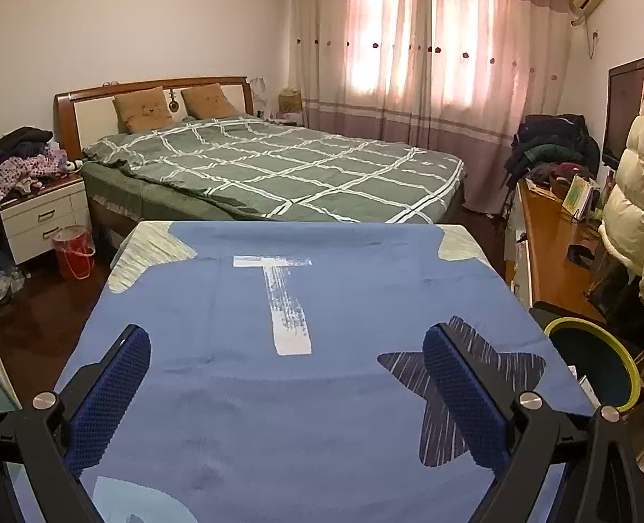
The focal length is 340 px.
Question: Which is farther out, the wooden desk at pixel <554, 249> or the green checked cover at pixel <286, 167>?
A. the wooden desk
B. the green checked cover
Answer: B

Question: Is the blue cloth at pixel <286, 397> nearer than 6in to the camera or not?
A. No
B. Yes
Answer: A

Question: What is the distance between the camera and the nightstand at pixel <39, 211>?
A. 25.0in
B. 54.7in
Answer: B

Question: How much greater is the camera distance to pixel <552, 217> than to pixel <286, 407>?
A. 44.0in
B. 66.8in
C. 101.4in
D. 153.8in
Answer: A

Question: Given 9in, is pixel <224, 403> nearer the camera than that?
A. Yes
B. No
Answer: B

